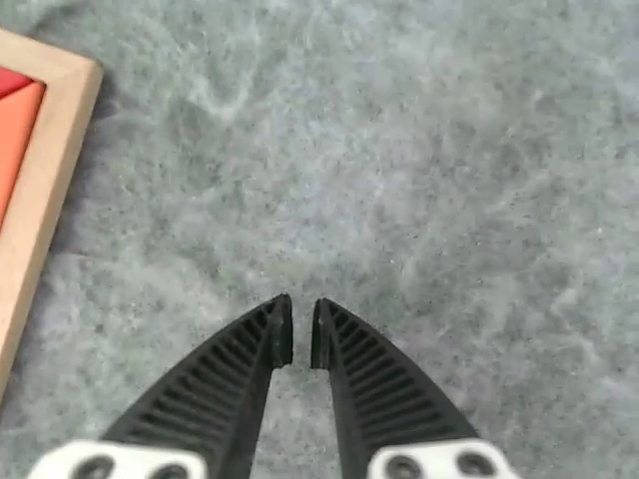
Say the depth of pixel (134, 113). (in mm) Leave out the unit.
136
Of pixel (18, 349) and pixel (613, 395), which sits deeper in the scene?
pixel (613, 395)
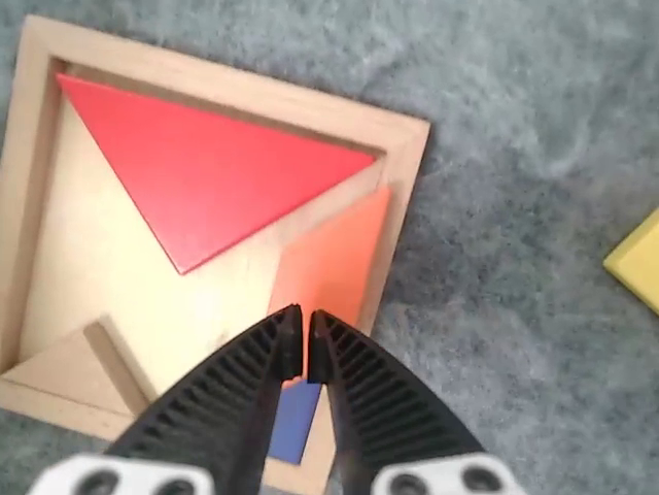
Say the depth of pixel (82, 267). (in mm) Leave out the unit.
150
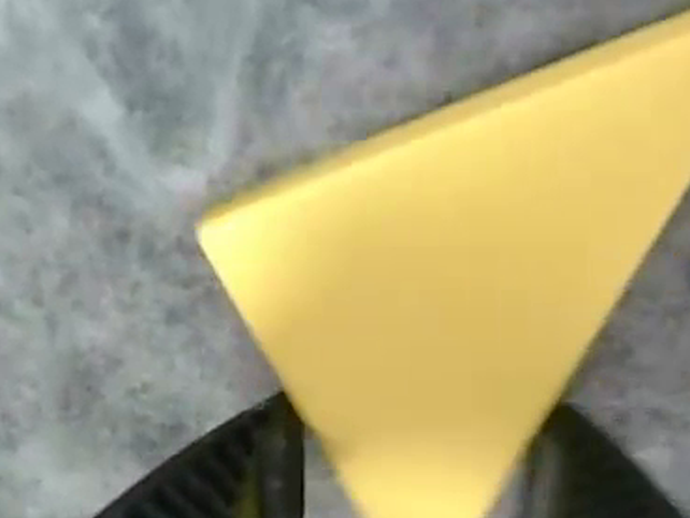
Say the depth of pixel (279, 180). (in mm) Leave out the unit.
101
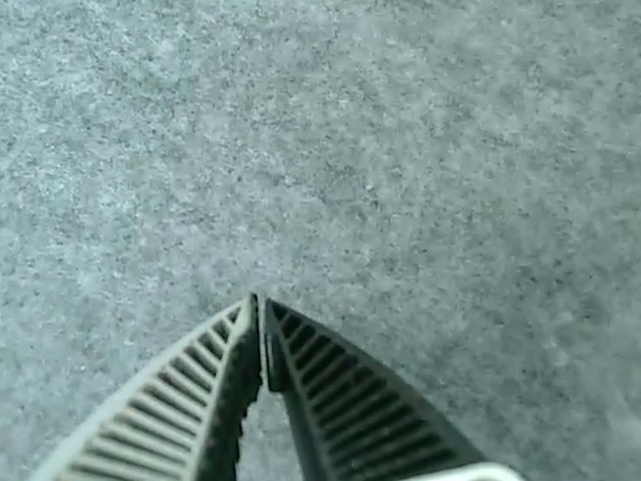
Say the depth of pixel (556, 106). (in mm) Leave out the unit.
190
